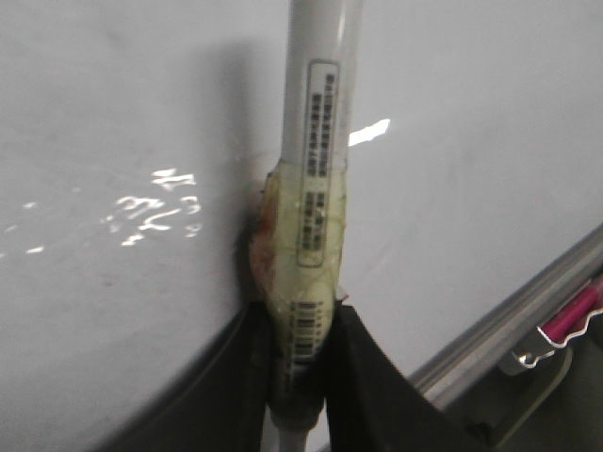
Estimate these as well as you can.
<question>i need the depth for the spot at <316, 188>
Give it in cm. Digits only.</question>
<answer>9.6</answer>
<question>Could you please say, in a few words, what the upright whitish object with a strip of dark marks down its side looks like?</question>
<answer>A slender tube or pen-like item</answer>
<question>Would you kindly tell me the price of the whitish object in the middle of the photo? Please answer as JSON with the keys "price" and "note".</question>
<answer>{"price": null, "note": "The price can't be told from this photo."}</answer>
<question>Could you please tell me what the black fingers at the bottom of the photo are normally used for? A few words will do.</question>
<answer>Gripping and holding objects</answer>
